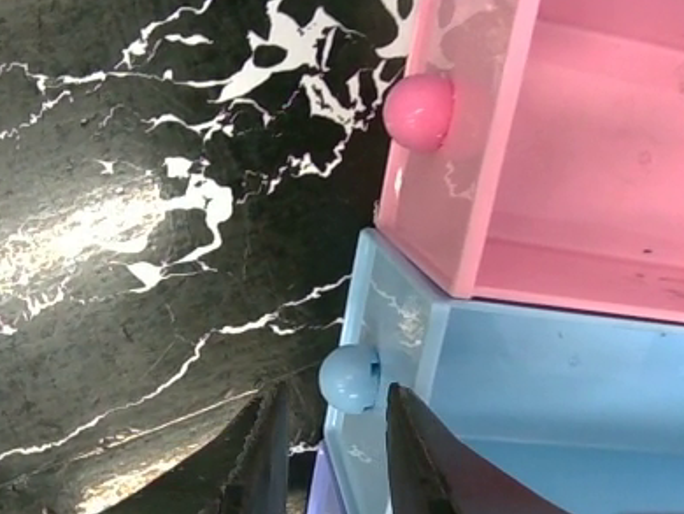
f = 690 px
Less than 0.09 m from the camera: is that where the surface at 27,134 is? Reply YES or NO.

NO

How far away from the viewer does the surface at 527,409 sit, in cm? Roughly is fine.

approx. 24 cm

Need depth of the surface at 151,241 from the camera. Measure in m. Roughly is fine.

approx. 0.21 m

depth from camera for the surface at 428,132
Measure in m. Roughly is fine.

approx. 0.16 m

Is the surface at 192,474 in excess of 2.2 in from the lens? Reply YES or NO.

YES

